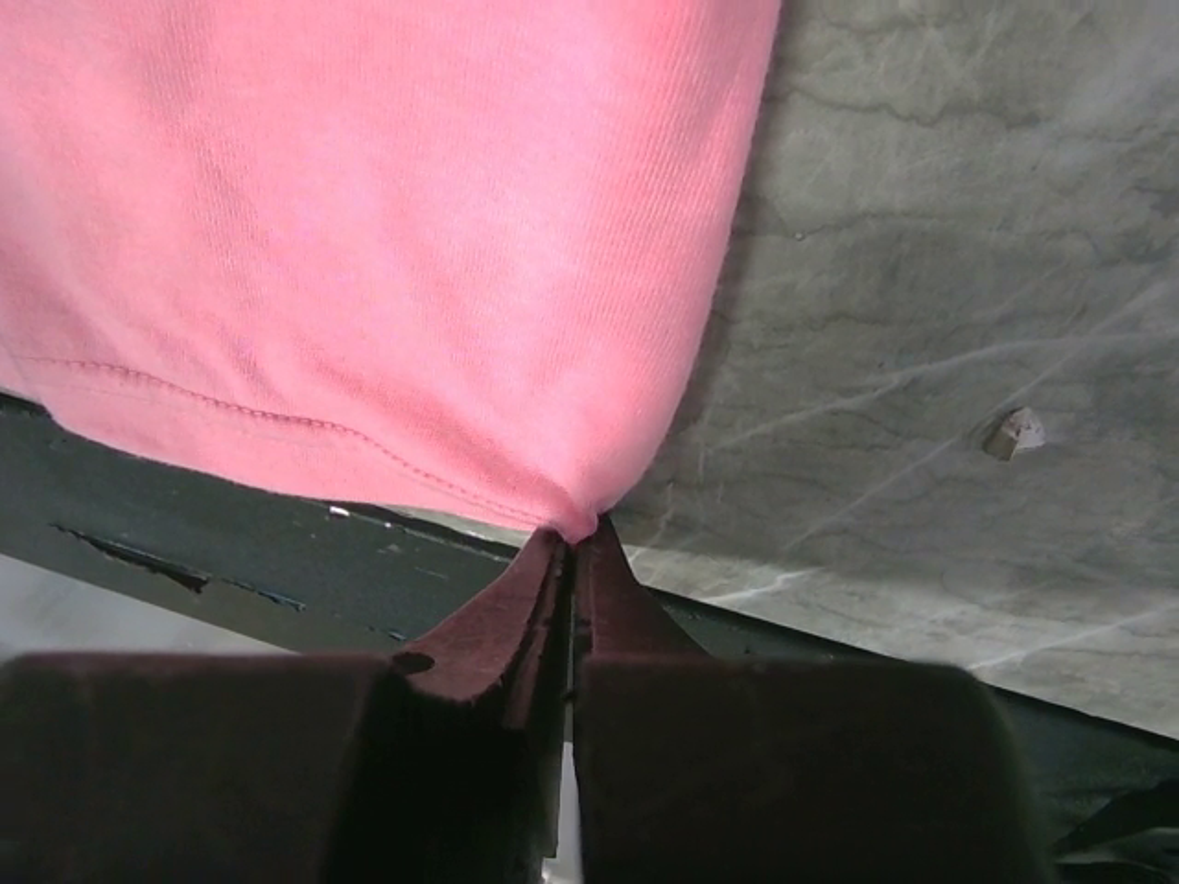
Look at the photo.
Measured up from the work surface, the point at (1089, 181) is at 0.0 cm.
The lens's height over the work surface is 7.8 cm.
